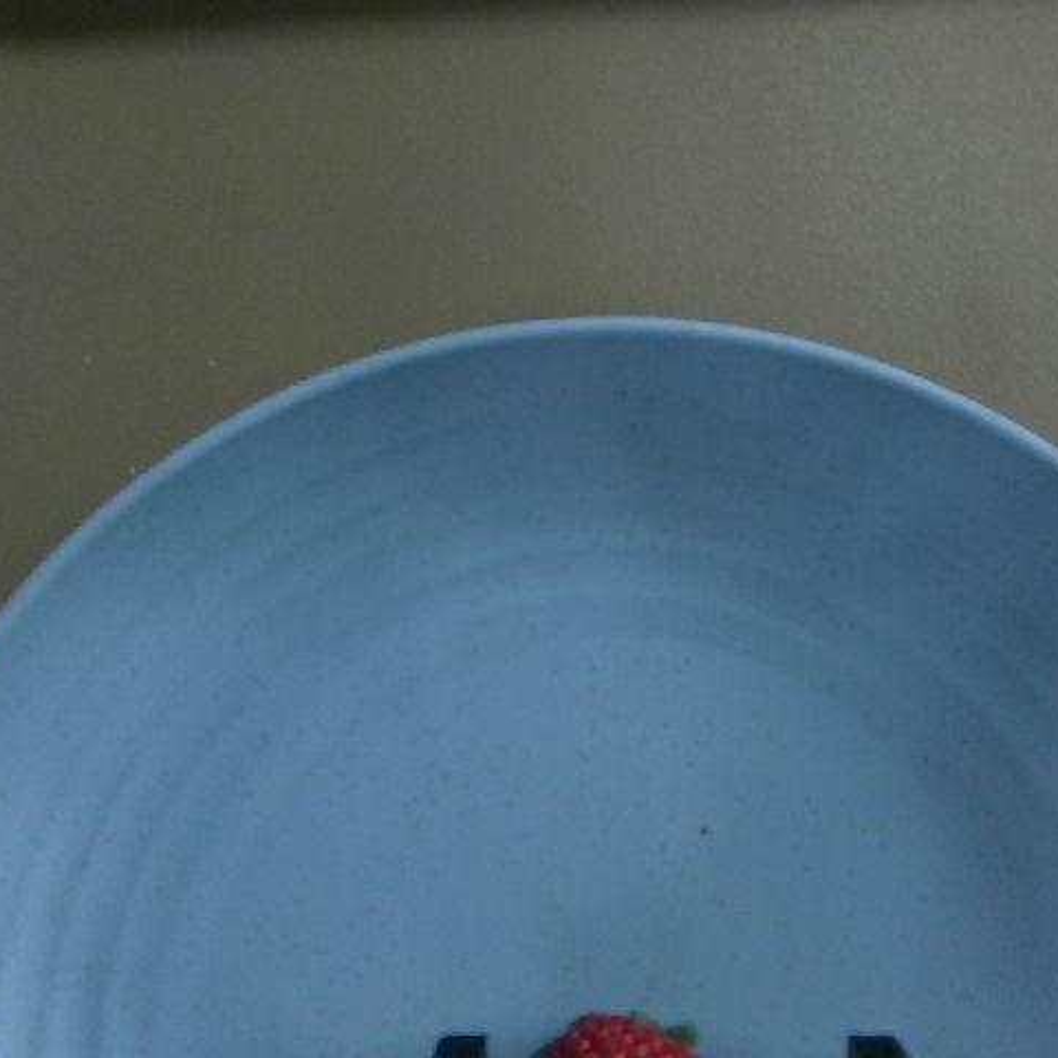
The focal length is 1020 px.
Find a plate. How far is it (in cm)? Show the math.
Location: (538, 673)
Edges: (575, 320), (575, 1012)
Apparent size = 1012 - 320 = 692 px
Actual size ~ 10.9 cm
Depth = focal length * actual size / apparent size = 1020 * 10.9 / 692 = 16.1 cm
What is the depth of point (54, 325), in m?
0.194
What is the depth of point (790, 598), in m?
0.169
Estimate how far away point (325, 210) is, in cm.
19.5
